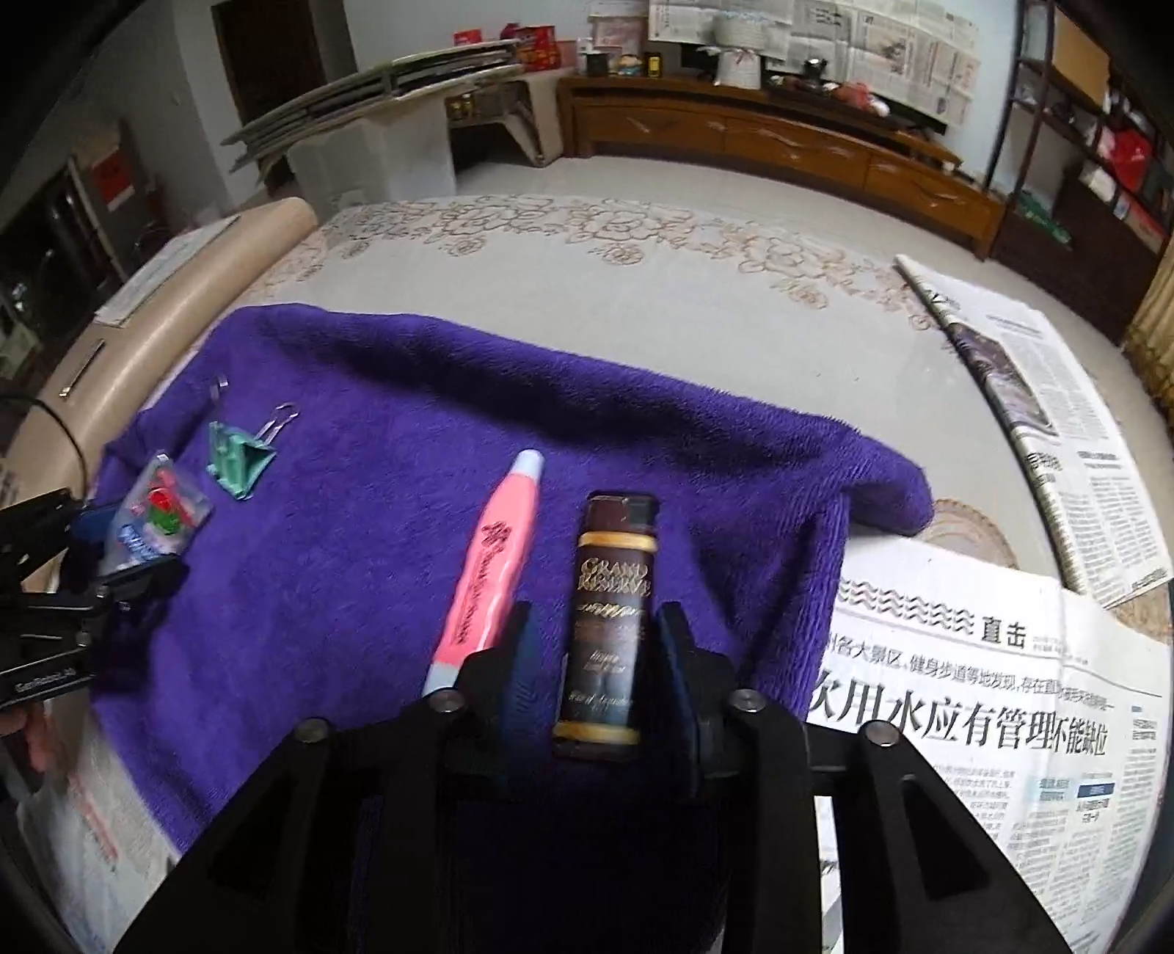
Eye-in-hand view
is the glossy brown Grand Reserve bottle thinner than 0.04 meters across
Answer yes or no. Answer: yes
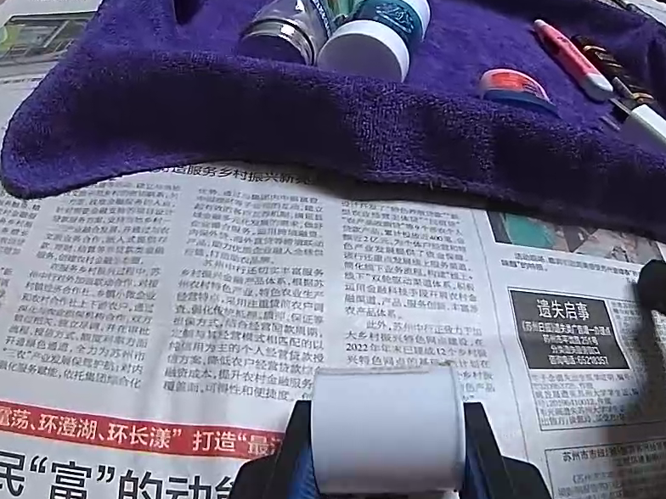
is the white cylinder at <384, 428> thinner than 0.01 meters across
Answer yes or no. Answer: no
